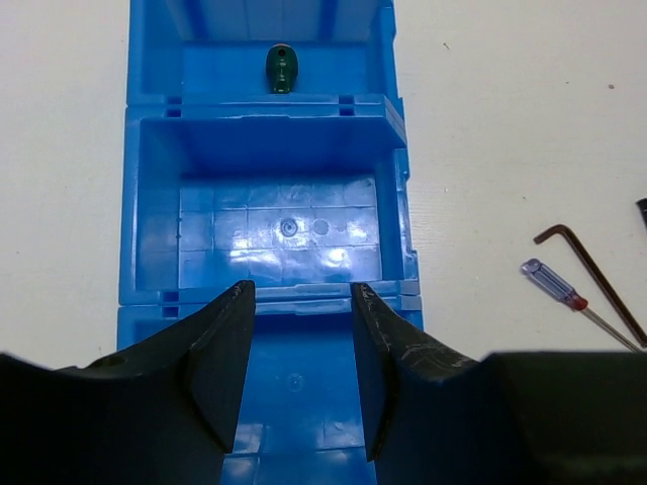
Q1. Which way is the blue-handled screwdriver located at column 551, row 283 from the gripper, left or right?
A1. right

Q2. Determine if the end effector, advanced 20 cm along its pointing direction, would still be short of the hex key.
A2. No.

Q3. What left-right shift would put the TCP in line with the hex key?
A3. Roughly 30.8 cm to the right.

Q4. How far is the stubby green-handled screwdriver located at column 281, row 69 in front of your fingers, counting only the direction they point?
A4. About 31.4 cm along the axis.

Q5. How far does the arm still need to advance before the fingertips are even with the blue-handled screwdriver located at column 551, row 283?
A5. About 15.0 cm.

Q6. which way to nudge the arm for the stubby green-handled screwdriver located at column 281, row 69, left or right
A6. Left, I think.

